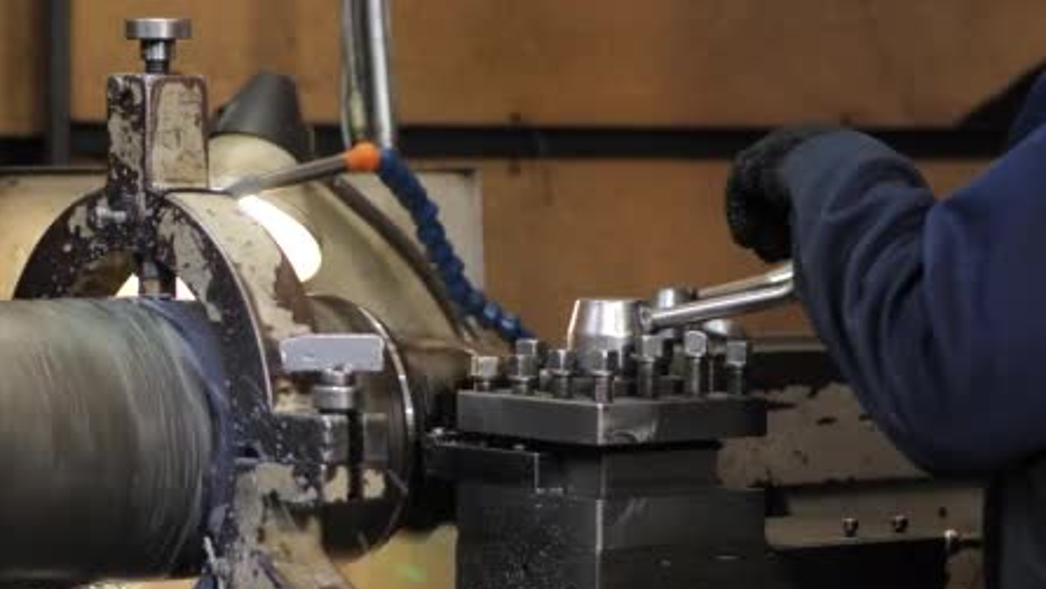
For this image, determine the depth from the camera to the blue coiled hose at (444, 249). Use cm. 371 cm
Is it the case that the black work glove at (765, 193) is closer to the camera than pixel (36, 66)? yes
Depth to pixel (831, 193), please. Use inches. 118 in
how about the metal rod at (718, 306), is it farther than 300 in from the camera no
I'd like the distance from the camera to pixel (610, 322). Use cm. 300 cm
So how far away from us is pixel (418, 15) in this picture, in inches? 164 in
